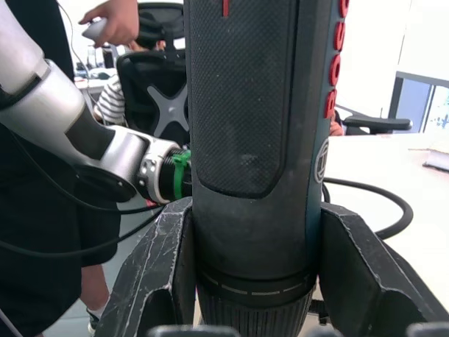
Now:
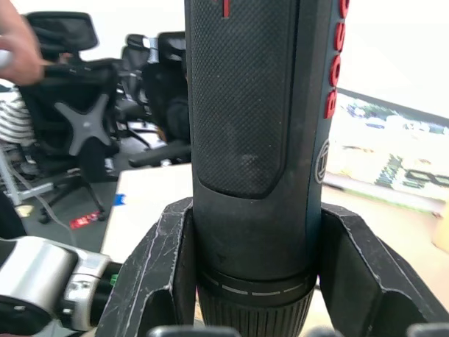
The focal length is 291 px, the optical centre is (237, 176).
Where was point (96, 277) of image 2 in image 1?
hidden
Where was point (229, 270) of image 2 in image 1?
on the gripper
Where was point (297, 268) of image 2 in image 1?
on the gripper
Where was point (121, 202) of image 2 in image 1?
hidden
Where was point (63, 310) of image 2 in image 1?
hidden
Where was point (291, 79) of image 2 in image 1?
on the gripper
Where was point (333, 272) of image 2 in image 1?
on the gripper
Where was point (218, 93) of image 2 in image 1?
on the gripper
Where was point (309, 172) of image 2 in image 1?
on the gripper
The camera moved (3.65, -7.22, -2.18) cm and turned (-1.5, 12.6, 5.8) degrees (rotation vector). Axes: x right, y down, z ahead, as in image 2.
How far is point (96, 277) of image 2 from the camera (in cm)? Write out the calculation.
Same point in image 1: hidden, so can't triangulate
Depth by eye ~ 25.1 cm
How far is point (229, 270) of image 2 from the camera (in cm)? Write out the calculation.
Same point in image 1: it moves with the camera, so can't triangulate
Depth by eye ~ 7.6 cm
